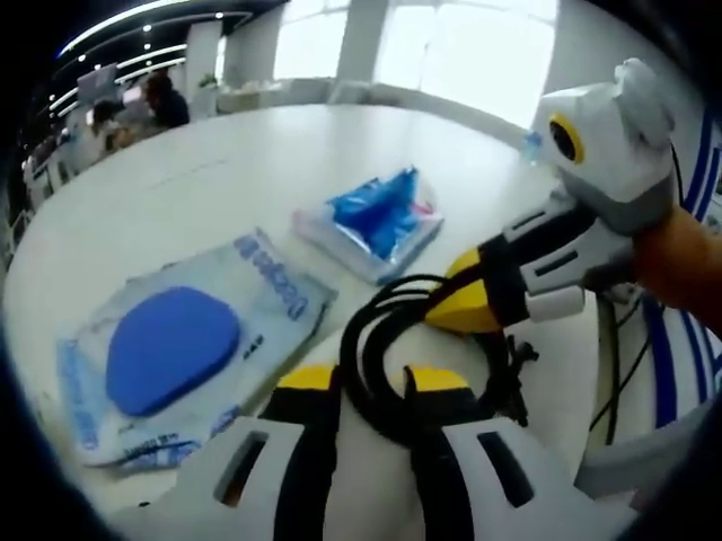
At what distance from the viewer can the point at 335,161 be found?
35.3 cm

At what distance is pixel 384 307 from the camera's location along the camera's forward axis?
15.6cm

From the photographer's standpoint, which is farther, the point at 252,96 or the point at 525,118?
the point at 252,96

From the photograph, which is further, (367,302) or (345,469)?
(367,302)

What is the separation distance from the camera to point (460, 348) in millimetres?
146

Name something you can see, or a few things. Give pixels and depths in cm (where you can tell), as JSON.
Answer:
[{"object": "white round table", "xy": [226, 169], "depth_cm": 29.1}, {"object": "coiled black cable", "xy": [378, 338]}, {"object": "crumpled blue packet", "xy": [378, 220], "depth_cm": 20.8}]

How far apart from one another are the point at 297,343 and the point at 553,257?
14.5cm

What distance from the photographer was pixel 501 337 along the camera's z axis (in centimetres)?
14.3

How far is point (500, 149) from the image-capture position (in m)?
0.94

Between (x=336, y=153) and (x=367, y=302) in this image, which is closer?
(x=367, y=302)

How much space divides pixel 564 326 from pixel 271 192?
0.35 m

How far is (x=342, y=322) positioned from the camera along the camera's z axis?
5.87 inches

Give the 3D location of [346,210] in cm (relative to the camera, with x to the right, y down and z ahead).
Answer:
(-1.7, -4.0, 17.2)

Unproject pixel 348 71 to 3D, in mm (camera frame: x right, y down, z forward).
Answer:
(-273, -2318, 2176)

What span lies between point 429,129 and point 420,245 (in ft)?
2.71

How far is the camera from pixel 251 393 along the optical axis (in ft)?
0.32

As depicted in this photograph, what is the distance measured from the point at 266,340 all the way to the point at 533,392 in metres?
0.18

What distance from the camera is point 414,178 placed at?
24.4 centimetres
